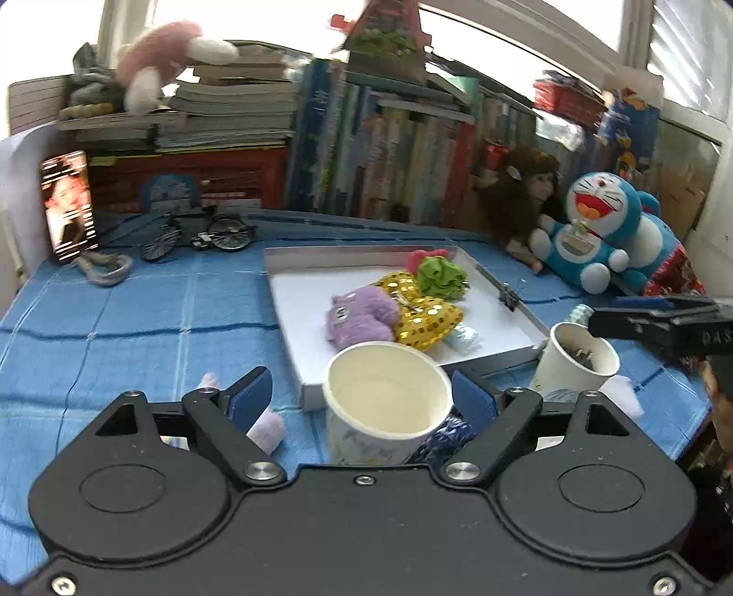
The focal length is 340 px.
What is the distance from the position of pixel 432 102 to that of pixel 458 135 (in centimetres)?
8.9

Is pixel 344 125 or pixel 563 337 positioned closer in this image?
pixel 563 337

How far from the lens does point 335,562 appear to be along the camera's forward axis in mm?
38

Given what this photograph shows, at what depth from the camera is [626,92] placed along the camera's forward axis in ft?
2.100

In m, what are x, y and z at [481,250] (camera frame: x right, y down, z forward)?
(0.227, -0.076, 0.640)

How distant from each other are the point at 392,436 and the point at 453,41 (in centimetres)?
87.5

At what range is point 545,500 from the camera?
4.6cm

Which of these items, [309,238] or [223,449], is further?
[309,238]

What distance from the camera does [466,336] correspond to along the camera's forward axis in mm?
369

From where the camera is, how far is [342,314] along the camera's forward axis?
1.116ft

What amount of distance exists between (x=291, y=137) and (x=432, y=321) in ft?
1.205

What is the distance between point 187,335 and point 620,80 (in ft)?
4.054

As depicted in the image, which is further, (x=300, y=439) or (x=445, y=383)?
(x=300, y=439)

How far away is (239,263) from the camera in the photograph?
1.451ft

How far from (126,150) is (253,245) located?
0.877ft

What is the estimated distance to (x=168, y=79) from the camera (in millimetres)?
374

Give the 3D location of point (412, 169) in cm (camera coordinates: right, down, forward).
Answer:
(9.7, -24.3, 66.2)

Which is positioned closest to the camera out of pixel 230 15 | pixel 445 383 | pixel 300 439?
pixel 445 383

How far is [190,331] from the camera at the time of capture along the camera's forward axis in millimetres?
315

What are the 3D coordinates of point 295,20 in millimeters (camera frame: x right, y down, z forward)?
(-151, -584, 563)

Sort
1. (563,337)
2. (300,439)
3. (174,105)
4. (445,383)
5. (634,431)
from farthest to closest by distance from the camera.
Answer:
(174,105) → (563,337) → (300,439) → (445,383) → (634,431)

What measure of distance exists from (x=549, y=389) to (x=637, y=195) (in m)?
0.491

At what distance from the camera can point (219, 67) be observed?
40.7cm
